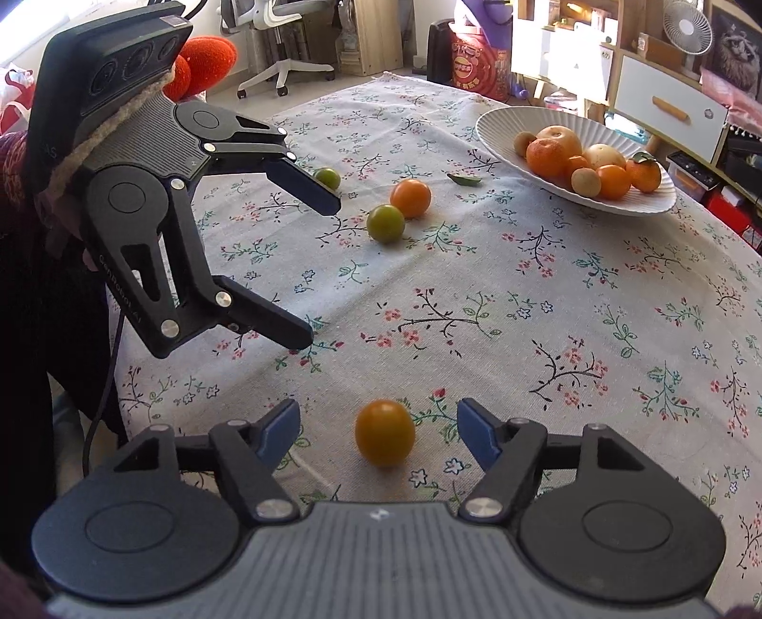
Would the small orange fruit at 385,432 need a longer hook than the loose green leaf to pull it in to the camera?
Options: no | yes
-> no
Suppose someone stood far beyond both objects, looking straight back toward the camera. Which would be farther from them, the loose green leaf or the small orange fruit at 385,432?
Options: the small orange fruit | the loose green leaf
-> the small orange fruit
